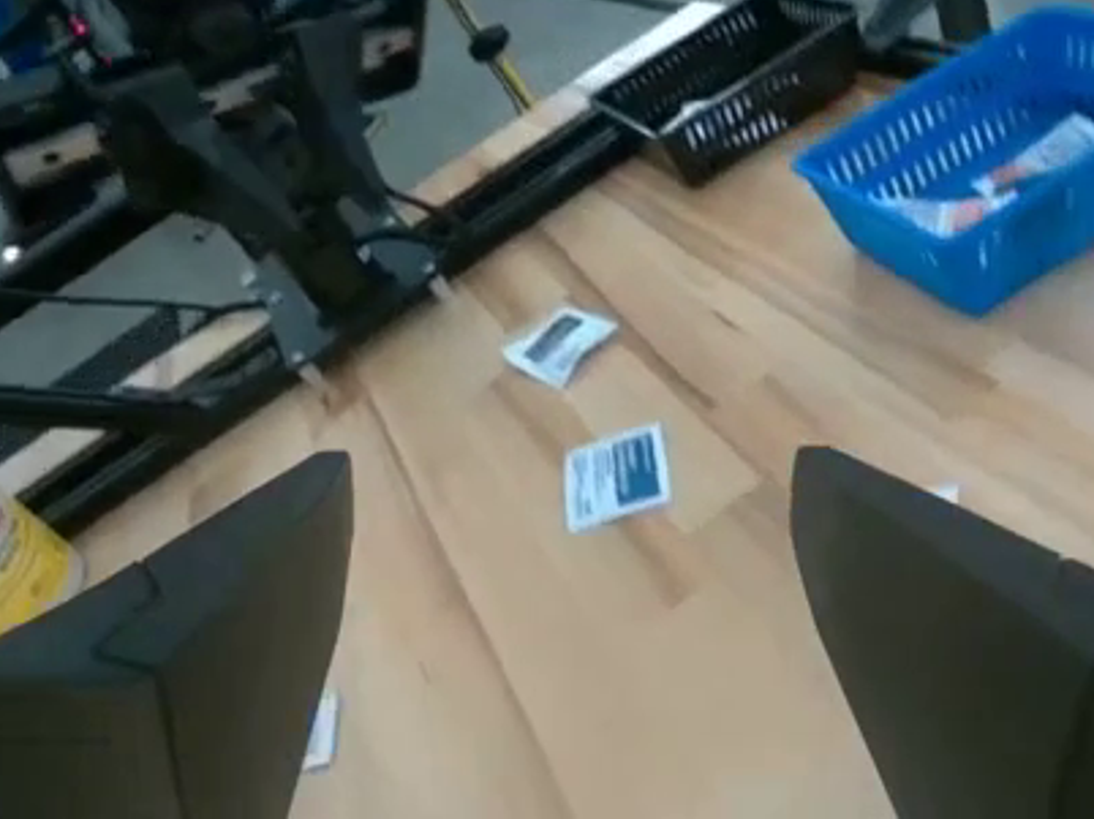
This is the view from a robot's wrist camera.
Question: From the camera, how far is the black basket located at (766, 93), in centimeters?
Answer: Around 54.1 centimeters

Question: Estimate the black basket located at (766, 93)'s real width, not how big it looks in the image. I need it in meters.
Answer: Around 0.160 meters

